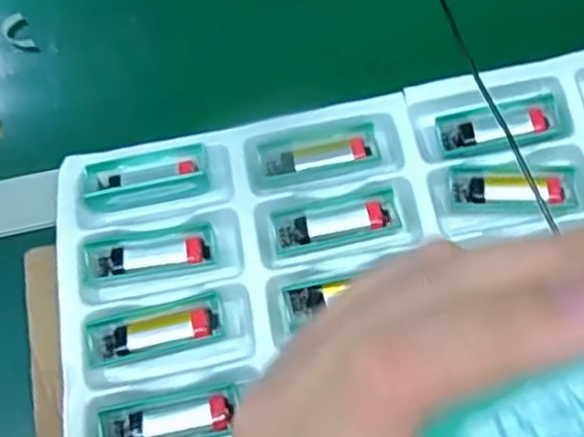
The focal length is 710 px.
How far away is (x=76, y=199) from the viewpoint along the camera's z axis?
467 mm

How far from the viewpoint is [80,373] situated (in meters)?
0.424

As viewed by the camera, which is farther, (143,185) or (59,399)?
(143,185)

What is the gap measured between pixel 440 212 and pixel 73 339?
9.33 inches

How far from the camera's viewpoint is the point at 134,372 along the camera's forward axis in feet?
1.395

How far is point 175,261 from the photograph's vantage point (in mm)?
447

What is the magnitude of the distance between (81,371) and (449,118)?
0.910 feet

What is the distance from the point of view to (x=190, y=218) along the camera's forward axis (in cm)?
45.7

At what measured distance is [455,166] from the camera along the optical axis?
453mm

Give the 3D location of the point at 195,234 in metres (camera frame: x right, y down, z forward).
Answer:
(-0.061, 0.009, 0.452)

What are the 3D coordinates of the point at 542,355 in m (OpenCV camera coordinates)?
(0.043, 0.023, 0.120)

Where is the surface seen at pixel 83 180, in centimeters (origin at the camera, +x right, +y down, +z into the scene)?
(-13.6, -2.6, 47.3)

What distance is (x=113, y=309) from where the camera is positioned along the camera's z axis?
1.436 feet

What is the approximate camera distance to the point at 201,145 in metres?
0.477

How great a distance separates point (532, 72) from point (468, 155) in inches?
2.89

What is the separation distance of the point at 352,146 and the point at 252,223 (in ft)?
0.274

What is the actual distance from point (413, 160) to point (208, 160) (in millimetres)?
136

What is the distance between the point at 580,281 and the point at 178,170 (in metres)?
0.372

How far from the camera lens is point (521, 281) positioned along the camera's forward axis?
12.9 centimetres
